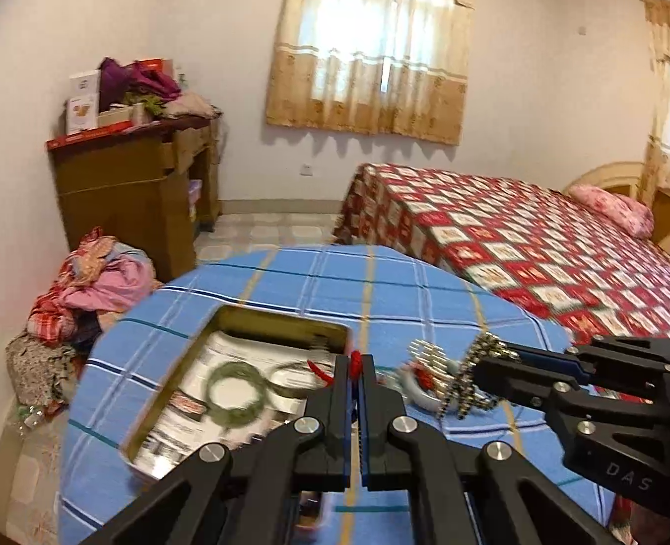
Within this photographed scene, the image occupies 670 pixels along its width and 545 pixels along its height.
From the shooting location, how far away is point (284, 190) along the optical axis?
7.469ft

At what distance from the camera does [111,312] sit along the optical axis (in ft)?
2.906

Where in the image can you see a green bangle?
(235, 391)

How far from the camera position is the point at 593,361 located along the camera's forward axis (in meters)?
0.108

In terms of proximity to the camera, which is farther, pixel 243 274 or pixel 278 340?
pixel 243 274

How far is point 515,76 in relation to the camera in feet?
6.155

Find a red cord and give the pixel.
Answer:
(356, 362)

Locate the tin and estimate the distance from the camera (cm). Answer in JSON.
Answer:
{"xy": [287, 322], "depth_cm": 30.6}

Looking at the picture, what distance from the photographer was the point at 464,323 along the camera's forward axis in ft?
1.208

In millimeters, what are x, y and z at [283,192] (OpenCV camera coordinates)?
(-399, -617, 2286)

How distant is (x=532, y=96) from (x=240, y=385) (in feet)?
9.906

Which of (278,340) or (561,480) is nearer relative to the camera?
(561,480)

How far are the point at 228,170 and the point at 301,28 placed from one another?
46.60 inches

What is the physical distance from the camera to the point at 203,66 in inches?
64.32

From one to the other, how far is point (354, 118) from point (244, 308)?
6.684 feet

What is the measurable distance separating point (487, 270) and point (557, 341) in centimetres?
25.6

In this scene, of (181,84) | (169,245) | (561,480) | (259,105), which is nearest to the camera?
(561,480)

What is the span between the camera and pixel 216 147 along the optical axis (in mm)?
1856

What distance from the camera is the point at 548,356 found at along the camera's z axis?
0.396ft

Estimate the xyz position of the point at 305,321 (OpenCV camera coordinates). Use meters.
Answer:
(-0.029, 0.048, 0.302)
